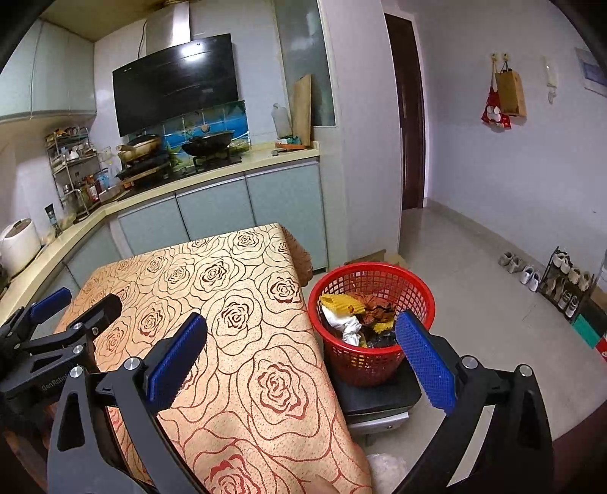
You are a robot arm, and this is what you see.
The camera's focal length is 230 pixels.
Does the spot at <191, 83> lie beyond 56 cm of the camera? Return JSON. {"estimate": true}
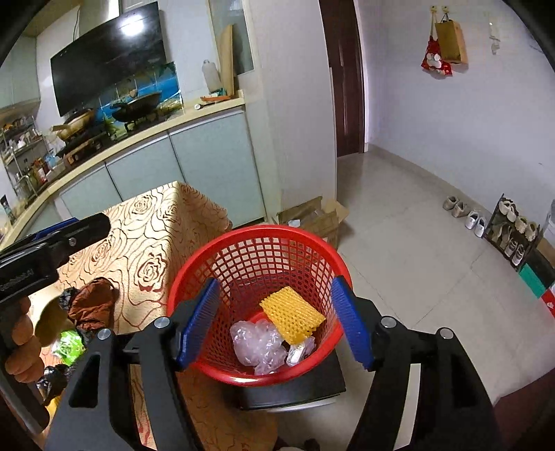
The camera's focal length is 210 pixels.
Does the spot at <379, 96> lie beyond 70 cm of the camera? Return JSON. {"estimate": true}
